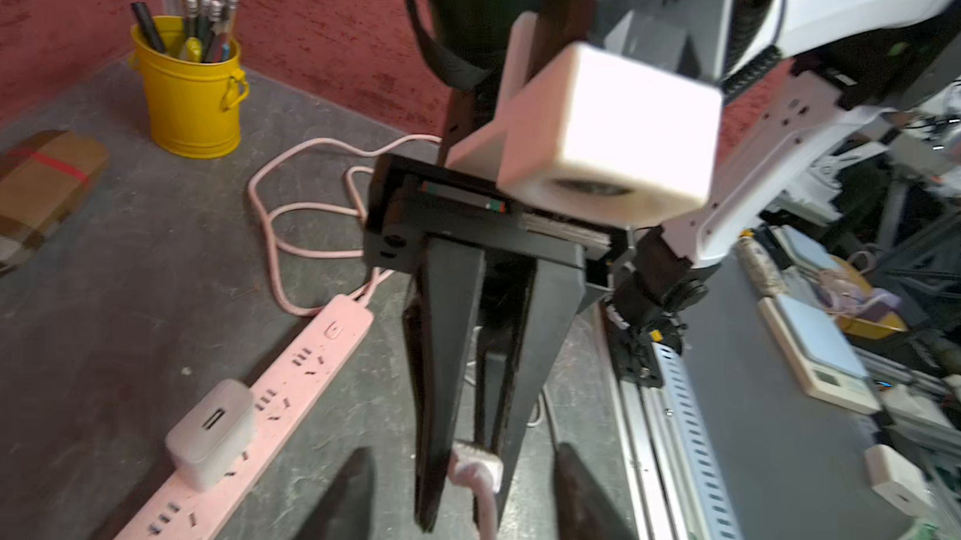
Sideways distance, fingertips to the plaid pouch seen at (4, 205), in meters? Round it.
=> Left by 0.37 m
do i go right to grab the white adapter seen at (212, 439)?
=> No
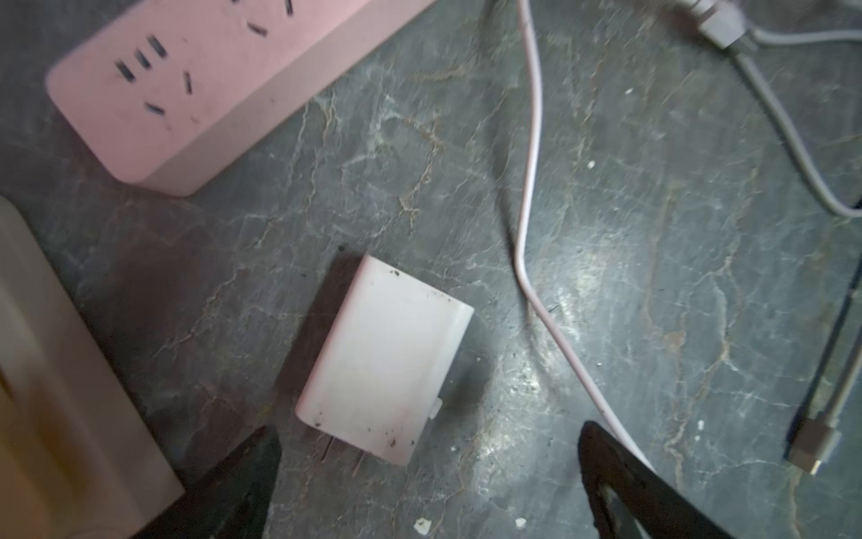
do i go right to grab the white charger plug seen at (387, 359)?
=> No
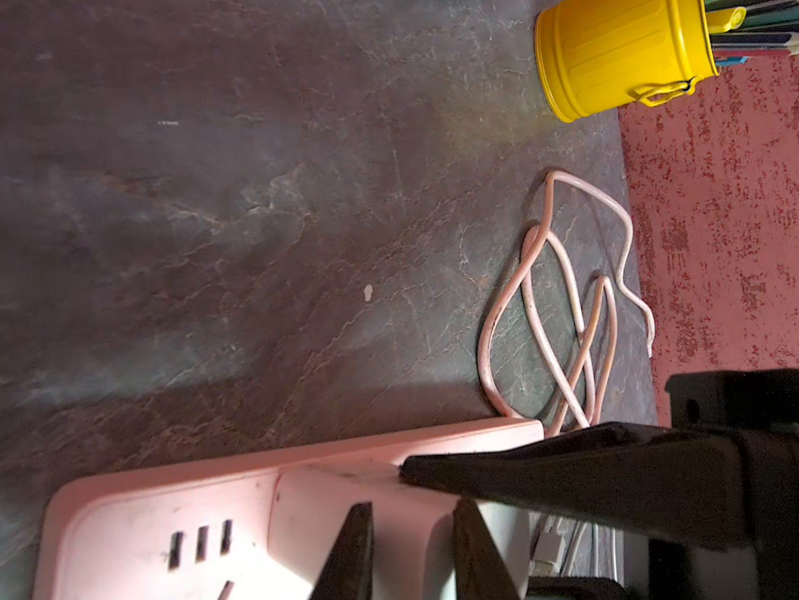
do i go right to grab the pink power strip seen at (148, 516)?
=> No
